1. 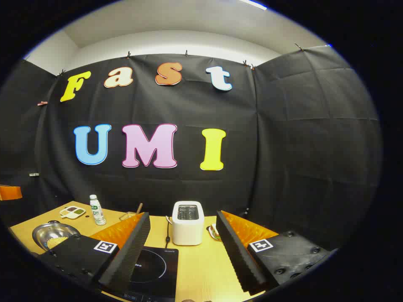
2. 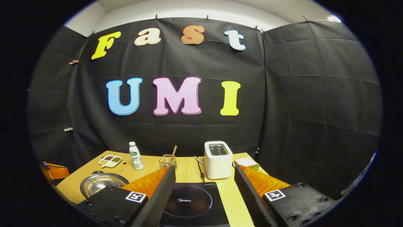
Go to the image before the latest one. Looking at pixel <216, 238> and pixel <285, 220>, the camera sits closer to pixel <216, 238>.
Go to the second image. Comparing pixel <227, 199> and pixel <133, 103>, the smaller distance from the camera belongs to pixel <227, 199>.
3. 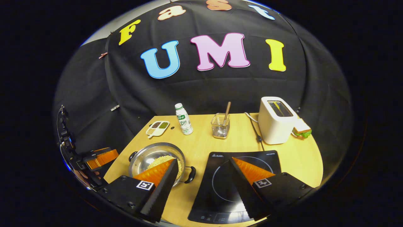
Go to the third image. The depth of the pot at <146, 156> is 15.9 inches.
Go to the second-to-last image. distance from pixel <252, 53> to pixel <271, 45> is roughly 11.1 inches
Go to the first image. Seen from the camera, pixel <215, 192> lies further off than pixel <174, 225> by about 19.4 inches.
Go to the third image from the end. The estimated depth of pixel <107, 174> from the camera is 30.1 inches.
